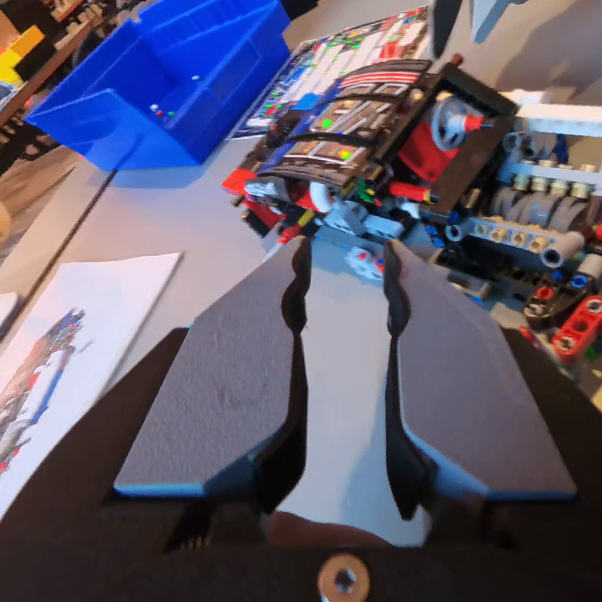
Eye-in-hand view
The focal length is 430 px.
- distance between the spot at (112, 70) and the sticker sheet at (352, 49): 386 millimeters
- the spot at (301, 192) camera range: 219 millimeters
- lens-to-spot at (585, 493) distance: 60 millimeters
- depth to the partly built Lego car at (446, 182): 163 millimeters
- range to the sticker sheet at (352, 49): 410 millimeters
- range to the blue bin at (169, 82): 676 millimeters
